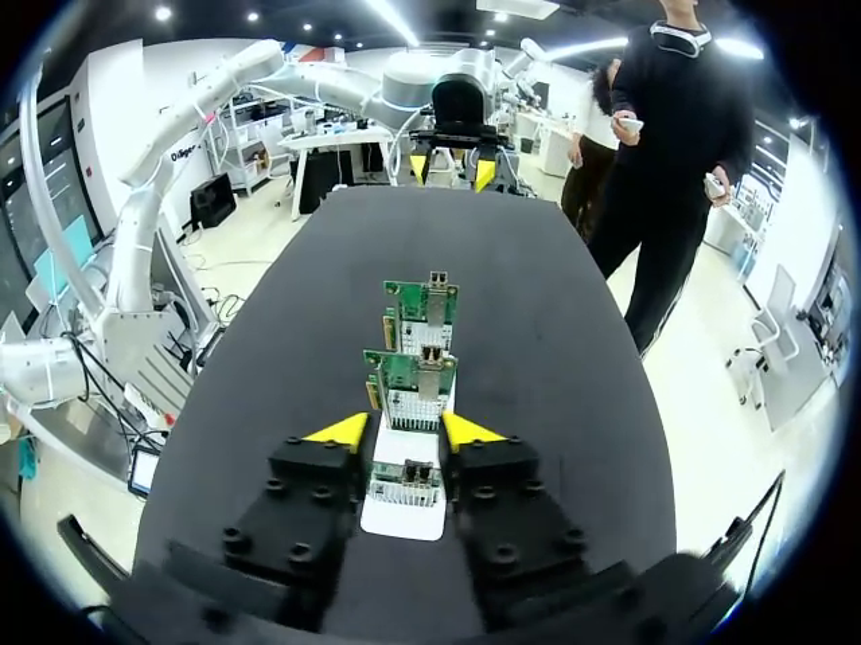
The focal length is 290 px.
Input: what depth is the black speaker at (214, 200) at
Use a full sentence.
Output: In camera coordinates, the black speaker at (214, 200) has a depth of 2.424 meters.
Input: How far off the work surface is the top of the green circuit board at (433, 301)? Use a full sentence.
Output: The top of the green circuit board at (433, 301) is 0.156 meters above the work surface.
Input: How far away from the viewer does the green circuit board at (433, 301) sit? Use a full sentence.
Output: The green circuit board at (433, 301) is at a depth of 0.244 meters.
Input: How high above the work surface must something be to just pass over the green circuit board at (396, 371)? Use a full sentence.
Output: The top of the green circuit board at (396, 371) is 0.151 meters above the work surface.
